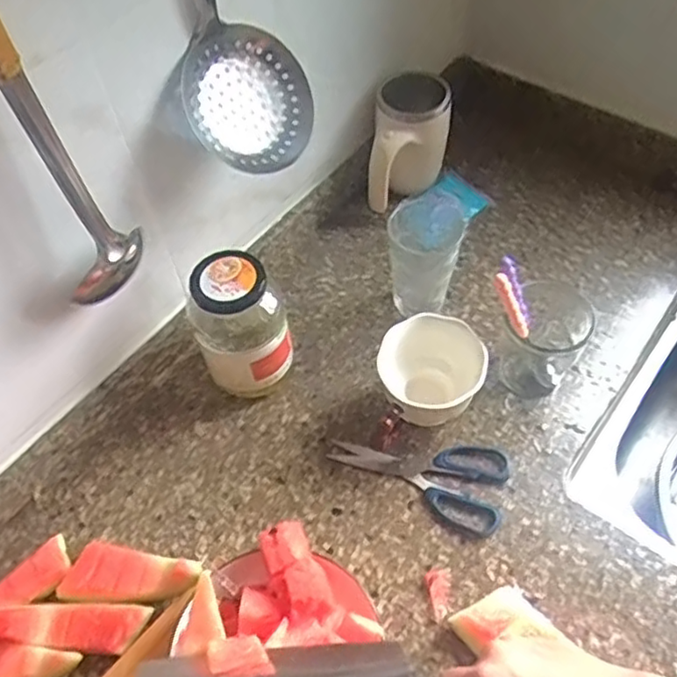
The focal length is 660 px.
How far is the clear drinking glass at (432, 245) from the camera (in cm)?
73.8
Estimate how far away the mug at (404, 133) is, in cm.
82.0
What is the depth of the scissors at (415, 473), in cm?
67.0
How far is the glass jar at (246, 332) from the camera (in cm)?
67.5
